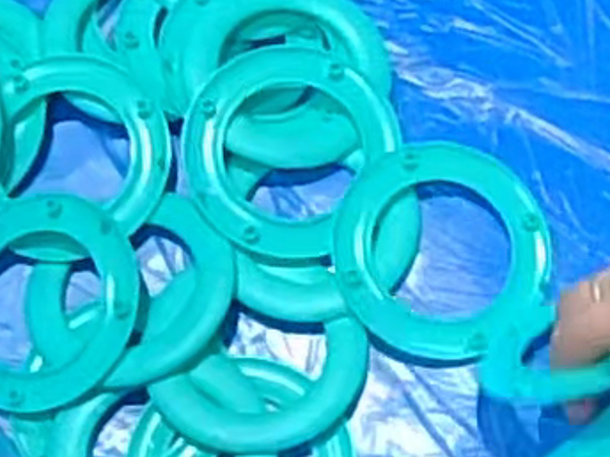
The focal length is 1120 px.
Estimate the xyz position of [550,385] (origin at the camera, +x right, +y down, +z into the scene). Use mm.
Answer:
(100, 64, 455)

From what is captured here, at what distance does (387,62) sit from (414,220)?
0.09m

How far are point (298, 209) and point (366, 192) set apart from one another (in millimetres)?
40

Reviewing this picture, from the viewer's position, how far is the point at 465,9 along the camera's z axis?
24.26 inches

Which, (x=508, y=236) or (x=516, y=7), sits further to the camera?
(x=516, y=7)

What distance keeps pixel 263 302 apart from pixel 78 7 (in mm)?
197

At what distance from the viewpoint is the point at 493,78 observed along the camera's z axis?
59.7 centimetres

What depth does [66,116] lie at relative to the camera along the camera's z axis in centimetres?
59.9

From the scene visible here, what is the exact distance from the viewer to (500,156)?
57.5 centimetres

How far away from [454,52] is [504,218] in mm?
101

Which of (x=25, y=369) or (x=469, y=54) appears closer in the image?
(x=25, y=369)

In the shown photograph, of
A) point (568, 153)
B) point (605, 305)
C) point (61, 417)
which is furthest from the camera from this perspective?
point (568, 153)

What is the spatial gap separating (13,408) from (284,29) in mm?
241

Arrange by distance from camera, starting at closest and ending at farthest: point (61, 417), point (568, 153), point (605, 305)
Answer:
1. point (605, 305)
2. point (61, 417)
3. point (568, 153)

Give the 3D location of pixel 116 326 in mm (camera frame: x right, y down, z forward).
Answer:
(-90, 47, 532)

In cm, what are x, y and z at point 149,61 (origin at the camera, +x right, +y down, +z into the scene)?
(-8.0, -8.6, 58.9)

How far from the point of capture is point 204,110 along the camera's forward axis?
1.835 ft

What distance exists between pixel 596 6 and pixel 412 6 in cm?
10.0

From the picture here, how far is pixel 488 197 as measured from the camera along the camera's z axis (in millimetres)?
562

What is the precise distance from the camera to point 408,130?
57.5 cm

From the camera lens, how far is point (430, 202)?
1.832 feet

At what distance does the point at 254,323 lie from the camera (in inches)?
21.70

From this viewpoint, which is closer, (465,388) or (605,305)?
(605,305)
